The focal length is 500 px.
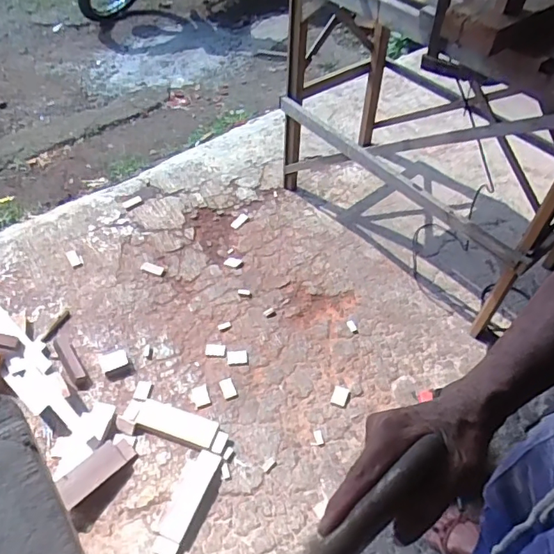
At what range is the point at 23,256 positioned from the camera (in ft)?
5.484

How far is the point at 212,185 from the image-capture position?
1.902 metres

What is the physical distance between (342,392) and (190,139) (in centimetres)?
133.0

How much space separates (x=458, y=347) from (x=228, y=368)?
26.82 inches

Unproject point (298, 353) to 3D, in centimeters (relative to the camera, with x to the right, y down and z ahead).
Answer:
(6.3, 22.5, 147.5)

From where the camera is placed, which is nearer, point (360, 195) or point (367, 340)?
point (367, 340)

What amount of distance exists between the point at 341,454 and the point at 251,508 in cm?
26.2

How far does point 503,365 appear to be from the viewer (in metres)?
0.404

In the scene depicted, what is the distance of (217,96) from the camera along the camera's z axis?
8.019 feet

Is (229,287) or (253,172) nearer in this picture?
(229,287)

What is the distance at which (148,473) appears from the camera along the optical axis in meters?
1.252

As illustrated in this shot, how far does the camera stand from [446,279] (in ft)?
5.426

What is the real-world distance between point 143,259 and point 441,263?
99.9cm

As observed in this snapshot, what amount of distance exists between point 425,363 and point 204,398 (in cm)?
64.2

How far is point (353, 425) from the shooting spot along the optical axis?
134.0cm

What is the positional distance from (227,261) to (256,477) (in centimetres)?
71.2

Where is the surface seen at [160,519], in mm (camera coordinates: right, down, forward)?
(-272, 569, 1178)

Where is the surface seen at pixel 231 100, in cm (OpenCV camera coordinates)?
(-22.2, -85.5, 243.6)

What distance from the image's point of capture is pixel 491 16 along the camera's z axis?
0.933m

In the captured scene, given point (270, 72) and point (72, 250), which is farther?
point (270, 72)

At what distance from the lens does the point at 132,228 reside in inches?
69.30

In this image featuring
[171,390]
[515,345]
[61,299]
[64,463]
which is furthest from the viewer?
[61,299]

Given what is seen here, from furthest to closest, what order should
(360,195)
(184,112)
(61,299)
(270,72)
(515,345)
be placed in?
1. (270,72)
2. (184,112)
3. (360,195)
4. (61,299)
5. (515,345)
